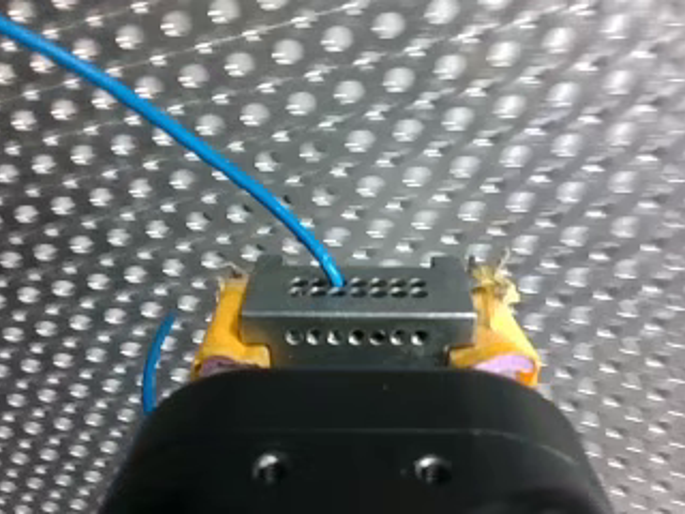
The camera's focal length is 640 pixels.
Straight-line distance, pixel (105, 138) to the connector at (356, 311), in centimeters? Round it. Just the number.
20

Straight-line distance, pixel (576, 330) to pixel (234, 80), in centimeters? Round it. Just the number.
19

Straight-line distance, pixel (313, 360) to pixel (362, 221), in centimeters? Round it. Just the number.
16

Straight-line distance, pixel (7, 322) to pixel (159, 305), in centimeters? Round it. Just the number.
9

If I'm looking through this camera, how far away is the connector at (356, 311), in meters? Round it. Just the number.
0.12

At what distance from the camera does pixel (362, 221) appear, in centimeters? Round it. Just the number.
28

